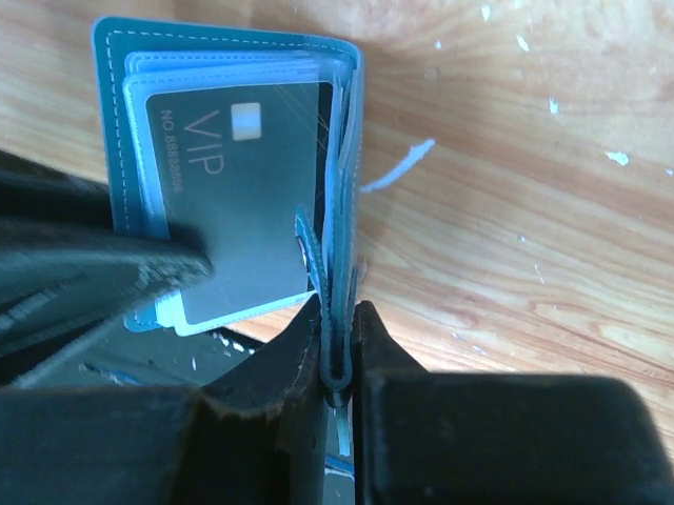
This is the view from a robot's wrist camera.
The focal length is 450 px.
Next: point (0, 181) or point (388, 48), which is closer to the camera?
=> point (0, 181)
Is point (391, 76) more than 10 cm from where the picture was taken?
=> yes
Roughly how far is point (388, 48) from point (387, 230) in the actual scene? I need it in centimetres.
=> 6.6 cm
